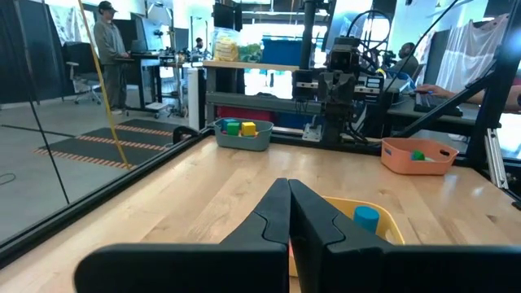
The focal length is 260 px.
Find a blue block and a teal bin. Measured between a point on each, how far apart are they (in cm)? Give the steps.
Blue block: at (366, 218), depth ≈ 31.8 cm
Teal bin: at (256, 143), depth ≈ 67.9 cm
Gap in the image plane ≈ 17.3 cm
Depth gap = 67.9 - 31.8 = 36.1 cm
Straight-line distance = √(gap in the image plane² + depth gap²) = √(17.3² + 36.1²) = 40.0 cm
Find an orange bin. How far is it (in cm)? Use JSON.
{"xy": [424, 146], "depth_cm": 68.8}
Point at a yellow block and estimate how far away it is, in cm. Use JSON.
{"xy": [248, 129], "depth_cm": 70.5}
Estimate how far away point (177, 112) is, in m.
4.071
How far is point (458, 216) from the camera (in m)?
0.438
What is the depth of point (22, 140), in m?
2.964
